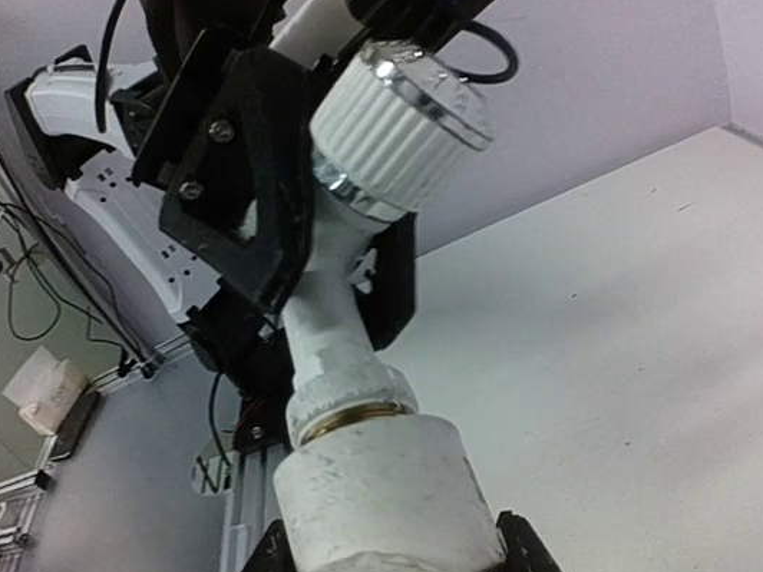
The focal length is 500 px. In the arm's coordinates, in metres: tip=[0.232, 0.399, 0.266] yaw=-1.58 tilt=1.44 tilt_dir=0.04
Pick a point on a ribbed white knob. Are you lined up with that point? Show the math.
Ribbed white knob: at (399, 121)
Where the gripper would land if lowered straight down: (404, 541)
Gap right in the image ≈ 0.027 m
Gap up in the image ≈ 0.049 m
Image right, in the arm's axes = (cos(yaw), sin(yaw)) = (cos(-1.58), sin(-1.58)) = (-0.009, -1.000)
Image up, in the arm's axes = (-sin(yaw), cos(yaw)) = (1.000, -0.009)
Move = gap right × image right + gap up × image up = 0.027 × (-0.009, -1.000) + 0.049 × (1.000, -0.009) = (0.049, -0.027) m
New position = tip + move = (0.232, 0.399) + (0.049, -0.027) = (0.281, 0.372) m
Distance to move = √(0.049² + (-0.027)²) = 0.056 m
Lined up (within 0.02 m)? 0.056 ≥ 0.02, so no
